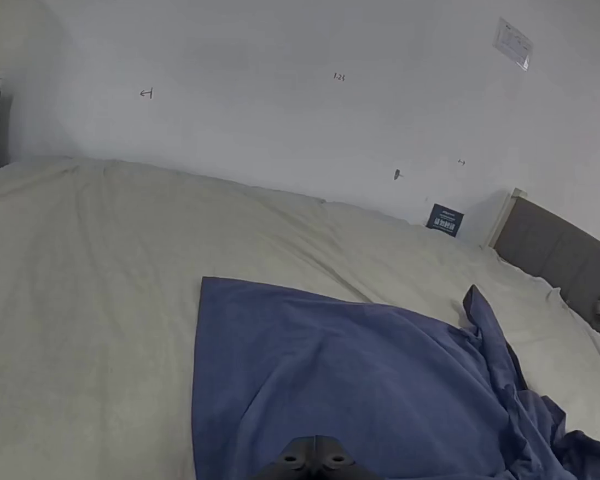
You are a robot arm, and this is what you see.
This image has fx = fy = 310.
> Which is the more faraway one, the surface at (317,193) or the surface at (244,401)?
Between the surface at (317,193) and the surface at (244,401), the one lying at greater depth is the surface at (317,193).
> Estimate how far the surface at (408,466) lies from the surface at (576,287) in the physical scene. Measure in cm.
In the real scene, the surface at (576,287) and the surface at (408,466) are separated by 104.2 centimetres, point to point.
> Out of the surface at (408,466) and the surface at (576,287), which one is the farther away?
Comparing the surface at (408,466) with the surface at (576,287), the object at greater depth is the surface at (576,287).
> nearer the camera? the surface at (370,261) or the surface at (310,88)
Of the surface at (370,261) and the surface at (310,88), the camera is closer to the surface at (370,261).
